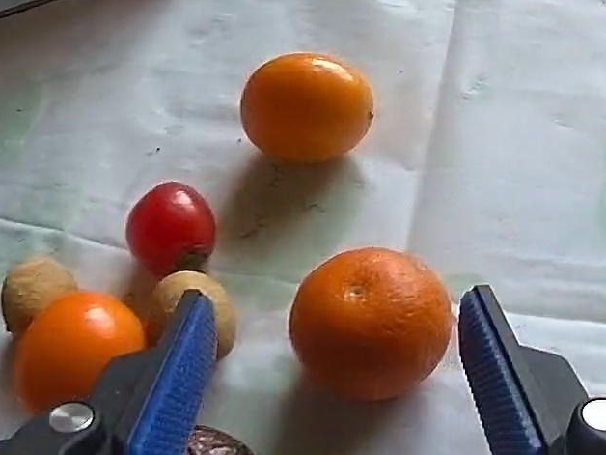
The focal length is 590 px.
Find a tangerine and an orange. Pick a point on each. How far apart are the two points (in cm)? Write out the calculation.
Tangerine: at (82, 329), depth ≈ 13.6 cm
Orange: at (371, 312), depth ≈ 13.3 cm
Offset across the image ≈ 7.3 cm
Depth offset = 13.6 − 13.3 = 0.3 cm
Total distance = √(offset across the image² + depth offset²) = √(7.3² + 0.3²) = 7.3 cm
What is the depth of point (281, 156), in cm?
20.0
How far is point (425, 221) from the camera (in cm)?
18.4
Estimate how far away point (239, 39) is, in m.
0.262
